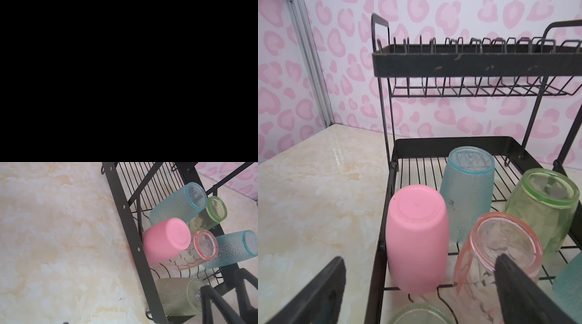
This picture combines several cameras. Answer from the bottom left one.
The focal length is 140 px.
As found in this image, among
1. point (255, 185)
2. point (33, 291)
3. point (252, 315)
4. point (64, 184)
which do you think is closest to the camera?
point (252, 315)

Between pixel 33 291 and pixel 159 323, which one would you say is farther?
pixel 159 323

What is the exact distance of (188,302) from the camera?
231 millimetres

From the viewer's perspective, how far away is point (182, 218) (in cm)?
31.4

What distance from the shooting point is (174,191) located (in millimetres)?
493

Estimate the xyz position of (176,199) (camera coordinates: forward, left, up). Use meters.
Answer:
(0.303, -0.097, 0.083)

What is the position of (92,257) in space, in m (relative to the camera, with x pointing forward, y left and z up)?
(0.307, 0.083, -0.031)

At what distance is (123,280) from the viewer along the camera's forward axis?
322 millimetres

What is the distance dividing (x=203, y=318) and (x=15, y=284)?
0.308m

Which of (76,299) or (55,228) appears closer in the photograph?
(76,299)

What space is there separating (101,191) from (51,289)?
254 mm

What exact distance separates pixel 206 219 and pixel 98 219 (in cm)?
26.7

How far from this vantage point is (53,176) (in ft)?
1.064

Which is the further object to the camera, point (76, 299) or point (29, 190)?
point (29, 190)

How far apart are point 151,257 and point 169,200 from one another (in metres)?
0.126

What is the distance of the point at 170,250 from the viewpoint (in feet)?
0.834

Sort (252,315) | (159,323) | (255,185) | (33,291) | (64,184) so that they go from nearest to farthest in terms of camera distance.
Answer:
(252,315)
(33,291)
(159,323)
(64,184)
(255,185)

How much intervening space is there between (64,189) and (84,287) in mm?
220

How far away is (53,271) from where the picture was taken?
0.865 ft

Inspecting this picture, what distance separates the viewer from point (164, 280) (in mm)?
295

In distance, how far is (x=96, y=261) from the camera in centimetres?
30.8

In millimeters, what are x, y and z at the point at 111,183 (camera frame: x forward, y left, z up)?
(347, 44, 137)

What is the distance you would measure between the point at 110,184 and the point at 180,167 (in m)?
0.283
